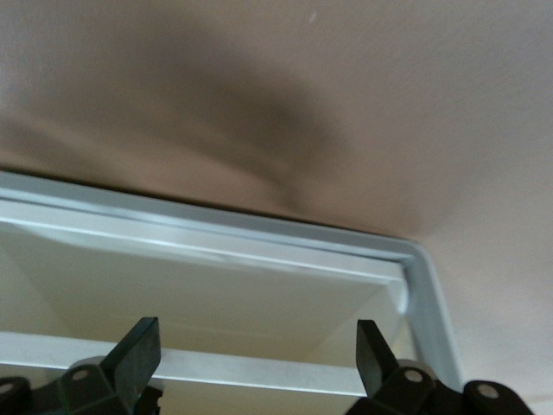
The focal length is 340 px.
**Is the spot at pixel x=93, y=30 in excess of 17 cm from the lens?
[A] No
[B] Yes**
A

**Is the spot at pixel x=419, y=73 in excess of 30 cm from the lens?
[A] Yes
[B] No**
B

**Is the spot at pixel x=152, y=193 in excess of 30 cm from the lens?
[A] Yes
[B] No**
B

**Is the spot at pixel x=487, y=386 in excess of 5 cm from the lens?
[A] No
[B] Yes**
B

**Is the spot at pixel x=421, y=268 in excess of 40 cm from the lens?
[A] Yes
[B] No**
B

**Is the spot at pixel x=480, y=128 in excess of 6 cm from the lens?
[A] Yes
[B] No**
A

